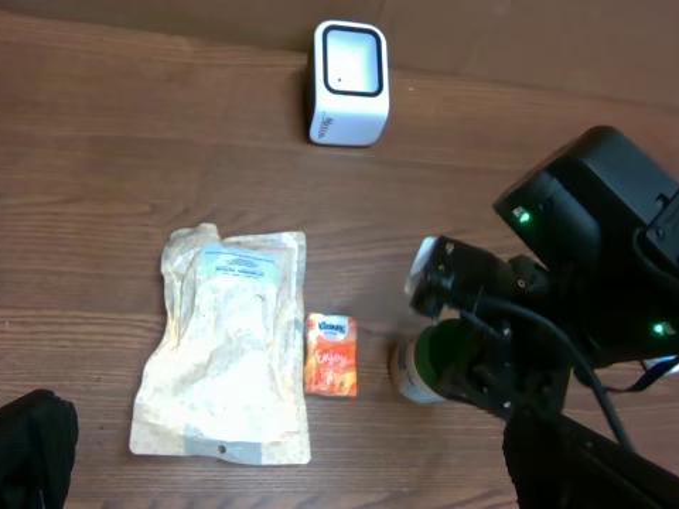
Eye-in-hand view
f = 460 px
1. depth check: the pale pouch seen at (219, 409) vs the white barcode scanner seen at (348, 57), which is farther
Farther: the white barcode scanner
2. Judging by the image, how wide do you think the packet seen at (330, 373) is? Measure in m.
The packet seen at (330, 373): about 0.047 metres.
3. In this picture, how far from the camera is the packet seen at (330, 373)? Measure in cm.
Around 43.1 centimetres.
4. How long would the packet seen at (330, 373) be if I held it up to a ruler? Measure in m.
Somewhere around 0.074 metres.
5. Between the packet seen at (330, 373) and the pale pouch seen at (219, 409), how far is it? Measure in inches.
Looks like 4.2 inches.
